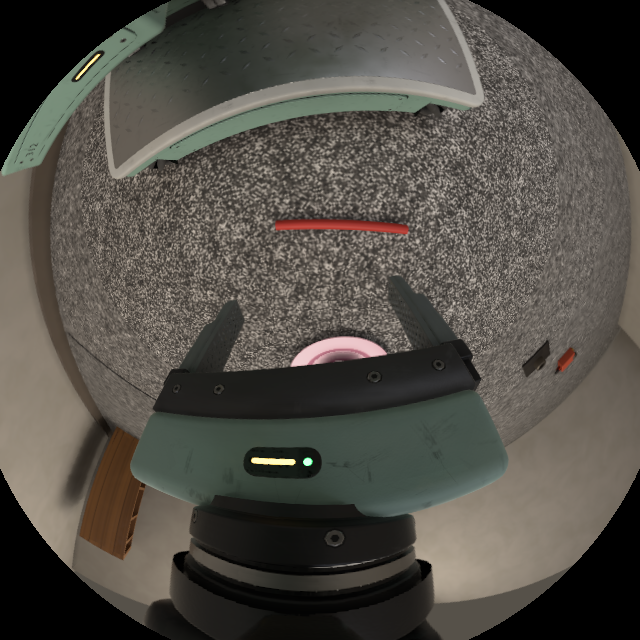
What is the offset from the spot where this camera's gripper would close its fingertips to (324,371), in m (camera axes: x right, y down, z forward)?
(0.007, 0.031, -0.088)

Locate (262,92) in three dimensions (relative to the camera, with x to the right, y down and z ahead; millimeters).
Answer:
(-67, -264, 137)

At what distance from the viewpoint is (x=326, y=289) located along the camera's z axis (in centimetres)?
46.7

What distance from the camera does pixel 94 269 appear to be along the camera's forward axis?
0.398 meters

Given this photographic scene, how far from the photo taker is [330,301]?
48.5cm

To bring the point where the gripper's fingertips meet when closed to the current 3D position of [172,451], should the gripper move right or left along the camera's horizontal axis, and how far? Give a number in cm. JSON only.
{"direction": "left", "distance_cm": 3.7}

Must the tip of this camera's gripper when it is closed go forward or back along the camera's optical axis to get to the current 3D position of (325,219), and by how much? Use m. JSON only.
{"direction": "forward", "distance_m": 0.218}

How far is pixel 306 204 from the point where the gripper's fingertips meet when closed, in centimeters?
29.4

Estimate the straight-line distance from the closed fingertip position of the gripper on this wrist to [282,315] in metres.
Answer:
0.364

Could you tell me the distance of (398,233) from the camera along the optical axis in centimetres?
38.2

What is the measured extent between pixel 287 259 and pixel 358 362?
396 millimetres

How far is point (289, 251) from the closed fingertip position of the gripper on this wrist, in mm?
298

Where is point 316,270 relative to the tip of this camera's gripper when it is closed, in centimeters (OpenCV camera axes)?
(-0.1, -8.9, 28.9)

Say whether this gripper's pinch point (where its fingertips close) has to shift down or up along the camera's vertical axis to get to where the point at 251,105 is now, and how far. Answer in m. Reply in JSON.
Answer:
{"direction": "up", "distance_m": 0.237}

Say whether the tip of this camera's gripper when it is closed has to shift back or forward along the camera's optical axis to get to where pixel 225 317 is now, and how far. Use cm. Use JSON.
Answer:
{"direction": "back", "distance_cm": 2.1}

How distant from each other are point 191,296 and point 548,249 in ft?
3.500

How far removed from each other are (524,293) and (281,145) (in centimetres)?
78.3

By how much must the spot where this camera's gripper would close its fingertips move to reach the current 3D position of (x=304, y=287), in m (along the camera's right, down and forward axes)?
(-0.028, -0.056, 0.312)

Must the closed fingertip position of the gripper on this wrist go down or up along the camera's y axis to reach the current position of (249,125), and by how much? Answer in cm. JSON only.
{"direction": "up", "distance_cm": 27.3}

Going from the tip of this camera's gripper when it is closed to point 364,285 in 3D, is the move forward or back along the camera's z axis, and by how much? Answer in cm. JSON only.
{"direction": "forward", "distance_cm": 30.9}
